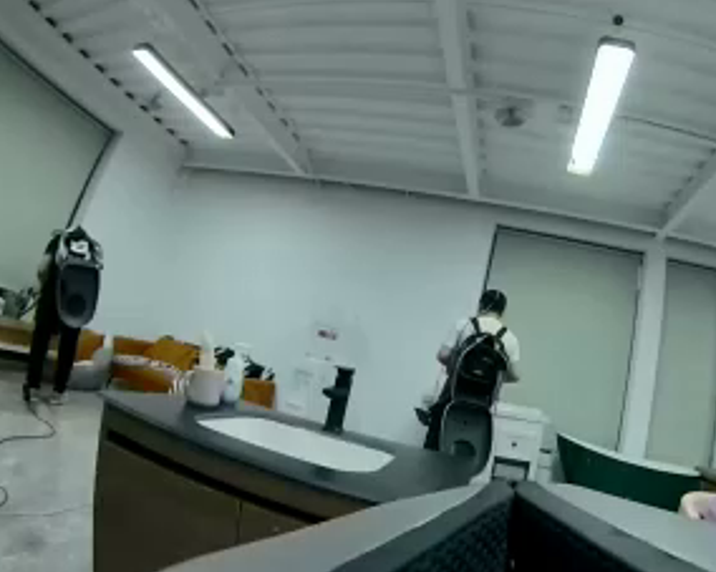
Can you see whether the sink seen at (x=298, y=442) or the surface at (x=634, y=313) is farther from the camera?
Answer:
The surface at (x=634, y=313).
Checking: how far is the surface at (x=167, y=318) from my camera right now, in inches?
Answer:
Approximately 188.8in.
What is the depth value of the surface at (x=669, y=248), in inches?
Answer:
Approximately 116.8in.
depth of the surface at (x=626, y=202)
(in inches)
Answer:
Approximately 118.4in.
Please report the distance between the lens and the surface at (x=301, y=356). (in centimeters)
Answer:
Approximately 367.1cm.
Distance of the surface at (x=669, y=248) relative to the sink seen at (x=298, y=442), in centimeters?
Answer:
Approximately 390.0cm.
